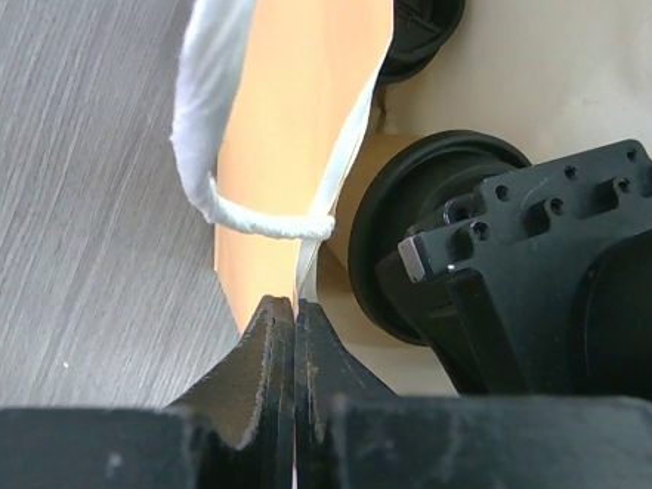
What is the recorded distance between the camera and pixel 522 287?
0.115 m

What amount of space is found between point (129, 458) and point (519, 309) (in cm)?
9.5

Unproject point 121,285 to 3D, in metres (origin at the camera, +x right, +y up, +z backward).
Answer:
(-0.131, -0.027, -0.369)

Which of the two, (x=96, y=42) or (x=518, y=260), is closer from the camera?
(x=518, y=260)

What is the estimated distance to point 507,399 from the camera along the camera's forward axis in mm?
36

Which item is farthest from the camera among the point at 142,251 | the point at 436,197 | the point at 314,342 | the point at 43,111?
the point at 142,251

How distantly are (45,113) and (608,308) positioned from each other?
332 millimetres

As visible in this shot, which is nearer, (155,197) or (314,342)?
(314,342)

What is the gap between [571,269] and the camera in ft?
0.393

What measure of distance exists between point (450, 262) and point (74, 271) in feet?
0.994

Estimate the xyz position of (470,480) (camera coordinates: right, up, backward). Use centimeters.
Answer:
(0.8, -1.3, -3.2)

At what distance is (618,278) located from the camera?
11.0cm

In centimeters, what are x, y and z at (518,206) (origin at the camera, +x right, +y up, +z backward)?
(4.1, 0.8, -12.6)

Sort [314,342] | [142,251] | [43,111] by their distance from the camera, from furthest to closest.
[142,251] > [43,111] > [314,342]

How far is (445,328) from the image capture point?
17.2cm

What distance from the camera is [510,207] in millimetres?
125

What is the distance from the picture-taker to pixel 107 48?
1.125 ft

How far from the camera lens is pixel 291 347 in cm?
10.8

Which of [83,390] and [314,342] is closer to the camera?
[314,342]

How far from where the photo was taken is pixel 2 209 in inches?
13.46

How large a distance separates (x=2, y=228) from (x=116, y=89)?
0.109m

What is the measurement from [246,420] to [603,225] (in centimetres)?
9.0

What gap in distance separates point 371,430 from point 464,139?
0.204m
